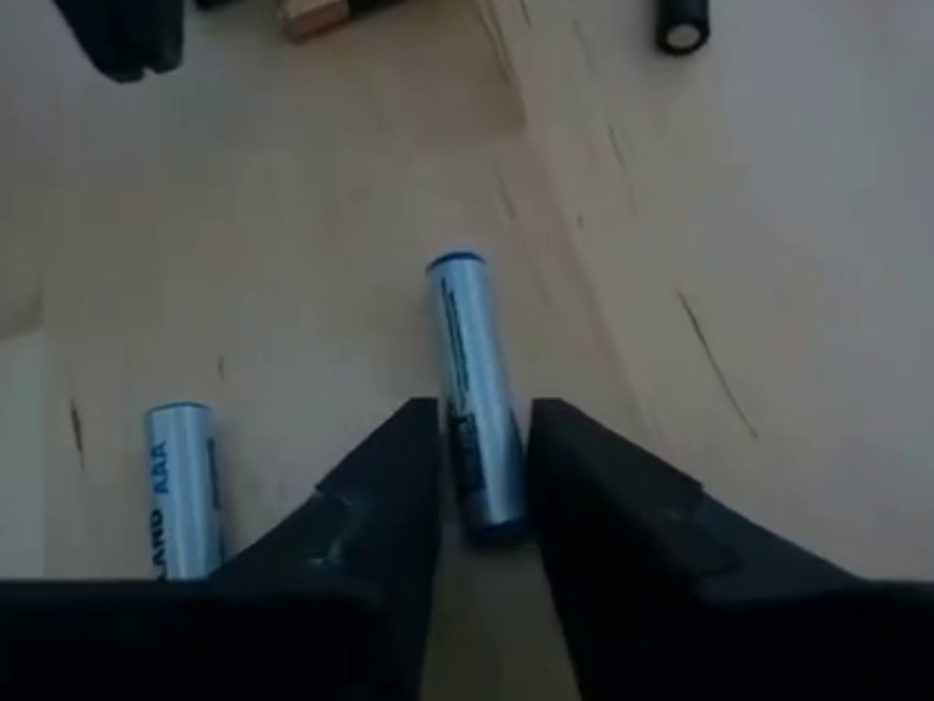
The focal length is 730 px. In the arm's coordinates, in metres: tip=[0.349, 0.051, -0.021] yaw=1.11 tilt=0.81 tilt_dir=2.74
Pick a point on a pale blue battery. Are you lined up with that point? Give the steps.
Pale blue battery: at (473, 395)
Going straight down, the gripper lands at: (478, 429)
Error right in the picture ≈ 0.000 m
Error up in the picture ≈ 0.001 m
Picture right, in the arm's axes = (cos(yaw), sin(yaw)) = (cos(1.11), sin(1.11)) = (0.445, 0.896)
Picture up, in the arm's axes = (-sin(yaw), cos(yaw)) = (-0.896, 0.445)
Move = error right × picture right + error up × picture up = 0.000 × (0.445, 0.896) + 0.001 × (-0.896, 0.445) = (-0.001, 0.000) m
Goal = tip + move = (0.349, 0.051) + (-0.001, 0.000) = (0.348, 0.051) m
Length of the move = √((-0.001)² + 0.000²) = 0.001 m
Lined up (within 0.02 m)? 0.001 < 0.02, so yes
